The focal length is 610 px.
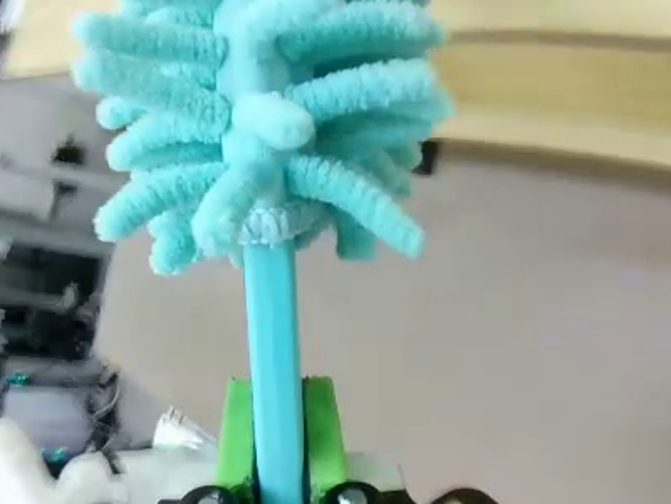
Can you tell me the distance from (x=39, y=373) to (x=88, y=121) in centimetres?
147.2

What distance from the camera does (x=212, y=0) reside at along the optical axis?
0.353ft

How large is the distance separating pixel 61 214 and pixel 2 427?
249.3 cm

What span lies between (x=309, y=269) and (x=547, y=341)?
31.6 centimetres

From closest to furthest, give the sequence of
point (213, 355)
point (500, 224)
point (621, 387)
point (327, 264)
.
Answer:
point (621, 387)
point (500, 224)
point (327, 264)
point (213, 355)

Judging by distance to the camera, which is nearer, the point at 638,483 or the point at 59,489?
the point at 638,483

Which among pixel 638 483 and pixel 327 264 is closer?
pixel 638 483

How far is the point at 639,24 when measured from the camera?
211 mm

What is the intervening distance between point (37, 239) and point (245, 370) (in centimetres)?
170.7

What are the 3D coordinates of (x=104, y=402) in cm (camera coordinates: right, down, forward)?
(-102.2, 67.7, 252.8)

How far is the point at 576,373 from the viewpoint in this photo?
54.0cm

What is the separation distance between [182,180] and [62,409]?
8.738 ft

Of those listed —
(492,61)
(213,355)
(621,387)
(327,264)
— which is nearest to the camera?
(492,61)

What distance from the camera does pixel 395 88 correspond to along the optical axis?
0.10 m

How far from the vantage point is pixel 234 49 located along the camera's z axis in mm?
103

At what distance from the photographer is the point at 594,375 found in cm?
52.8

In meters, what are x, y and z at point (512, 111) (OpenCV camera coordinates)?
(0.131, -0.102, 0.426)

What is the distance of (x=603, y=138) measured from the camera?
1.249 feet

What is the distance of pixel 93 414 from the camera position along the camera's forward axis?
8.240 feet

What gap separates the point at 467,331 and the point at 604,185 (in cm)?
20.3

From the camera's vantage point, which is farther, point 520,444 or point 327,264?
point 327,264

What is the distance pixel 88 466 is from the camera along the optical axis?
2.857ft

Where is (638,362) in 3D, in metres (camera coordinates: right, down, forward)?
(0.278, 0.099, 0.505)
